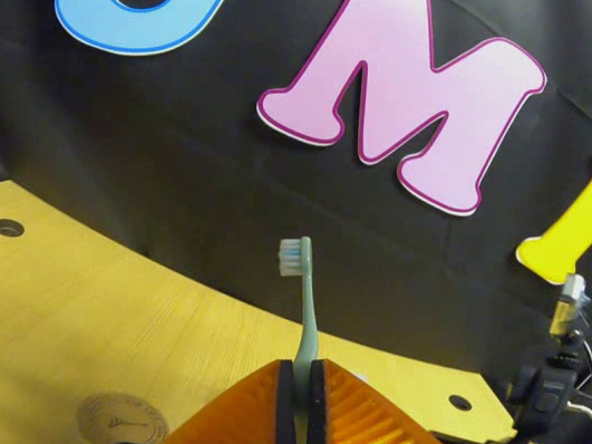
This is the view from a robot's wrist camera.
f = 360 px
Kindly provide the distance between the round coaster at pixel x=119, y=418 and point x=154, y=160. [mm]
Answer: 391 mm
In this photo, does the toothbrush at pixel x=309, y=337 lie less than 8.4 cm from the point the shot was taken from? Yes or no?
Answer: no
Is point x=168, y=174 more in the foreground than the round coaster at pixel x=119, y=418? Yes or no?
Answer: no
